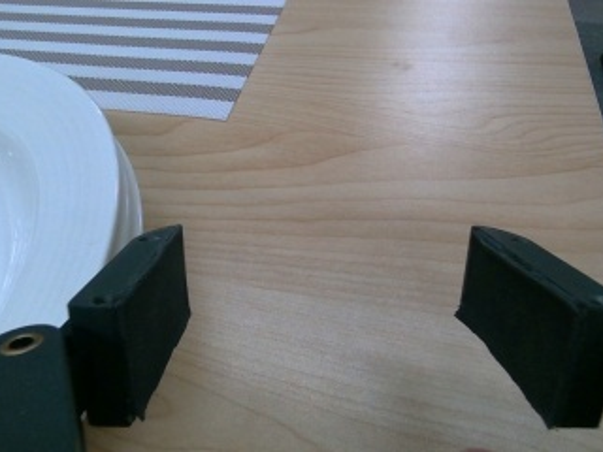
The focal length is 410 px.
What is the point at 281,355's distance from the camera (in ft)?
0.455

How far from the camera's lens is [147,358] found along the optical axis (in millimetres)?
74

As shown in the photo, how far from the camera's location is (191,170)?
0.191 metres

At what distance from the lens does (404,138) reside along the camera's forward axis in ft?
0.641

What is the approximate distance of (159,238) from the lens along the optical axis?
0.089m

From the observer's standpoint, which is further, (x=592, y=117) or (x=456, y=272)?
(x=592, y=117)

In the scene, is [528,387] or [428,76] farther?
[428,76]

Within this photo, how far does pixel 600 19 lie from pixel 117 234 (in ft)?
7.182

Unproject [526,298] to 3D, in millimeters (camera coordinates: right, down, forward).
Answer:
(42, 13, 77)

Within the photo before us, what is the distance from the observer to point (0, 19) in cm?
29.0

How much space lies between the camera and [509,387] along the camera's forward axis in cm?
12.9

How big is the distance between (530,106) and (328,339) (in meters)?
0.155

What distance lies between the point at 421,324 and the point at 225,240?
3.22 inches

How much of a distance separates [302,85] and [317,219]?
0.297 ft

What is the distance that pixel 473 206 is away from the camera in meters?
0.170

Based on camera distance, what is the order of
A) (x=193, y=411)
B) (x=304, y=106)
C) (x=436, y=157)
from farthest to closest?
(x=304, y=106)
(x=436, y=157)
(x=193, y=411)

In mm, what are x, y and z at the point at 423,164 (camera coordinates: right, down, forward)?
(54, -28, 185)
